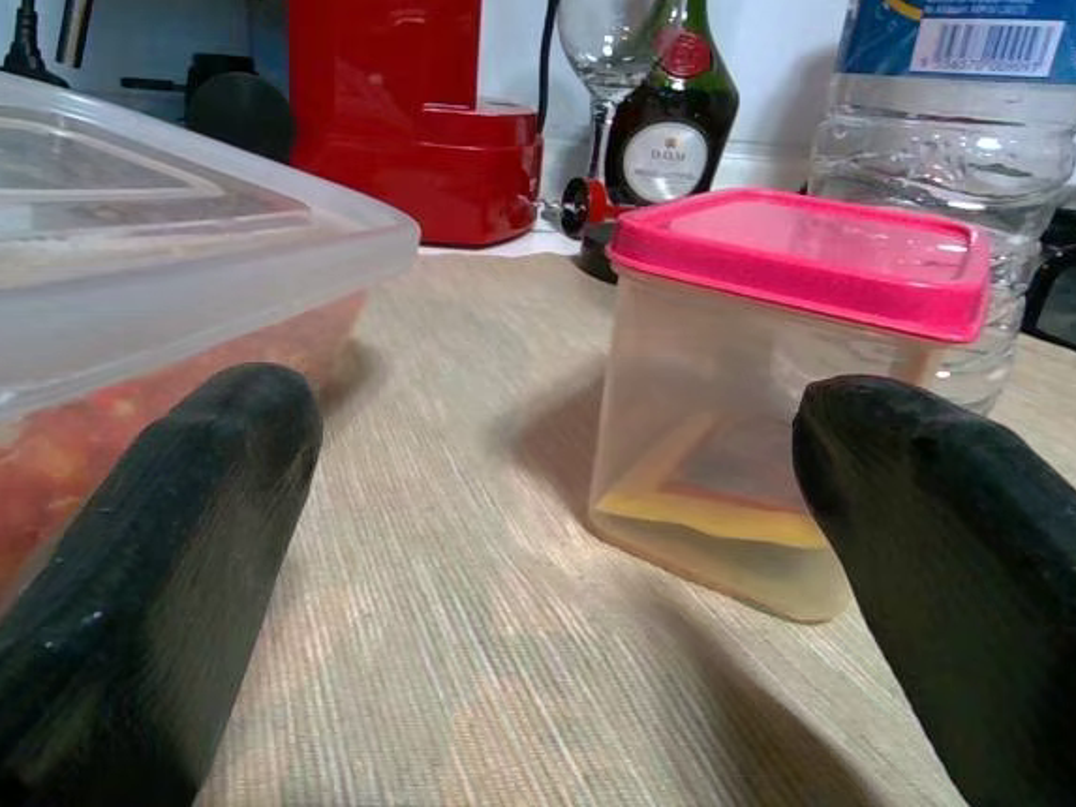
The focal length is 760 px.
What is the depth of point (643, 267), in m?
0.141
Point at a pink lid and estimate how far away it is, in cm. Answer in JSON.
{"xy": [881, 267], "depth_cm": 12.9}
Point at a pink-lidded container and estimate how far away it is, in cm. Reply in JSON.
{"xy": [755, 295], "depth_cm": 13.0}
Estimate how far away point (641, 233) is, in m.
0.141
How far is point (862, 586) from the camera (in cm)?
8.9
